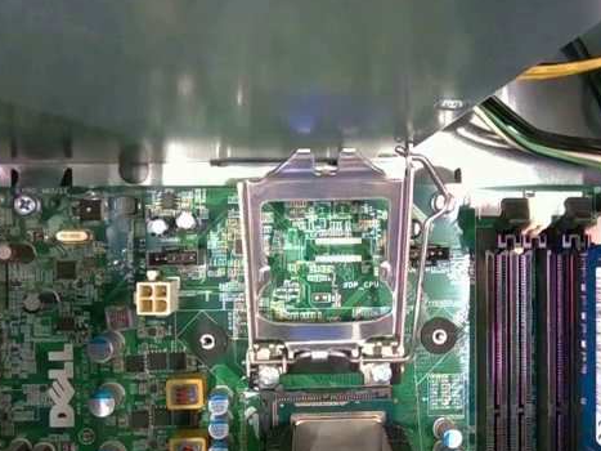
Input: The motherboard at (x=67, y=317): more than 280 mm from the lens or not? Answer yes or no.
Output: No.
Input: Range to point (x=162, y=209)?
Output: 162 mm.
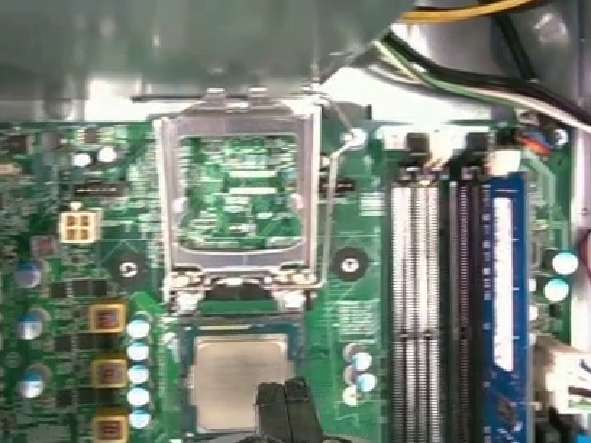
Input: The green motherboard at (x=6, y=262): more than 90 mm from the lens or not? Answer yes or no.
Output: Yes.
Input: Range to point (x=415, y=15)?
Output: 169 mm.
